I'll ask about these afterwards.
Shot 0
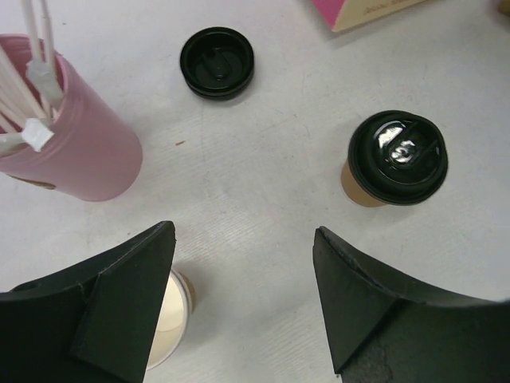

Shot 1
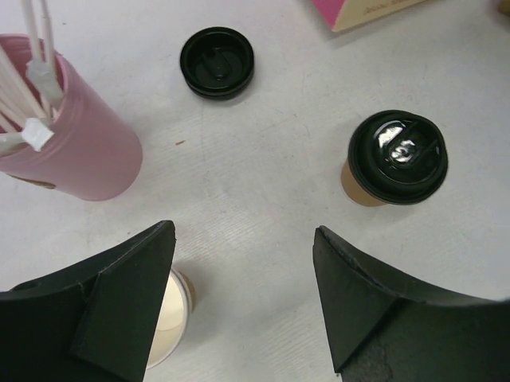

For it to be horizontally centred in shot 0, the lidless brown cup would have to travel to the right.
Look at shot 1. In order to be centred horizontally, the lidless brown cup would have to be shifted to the right.
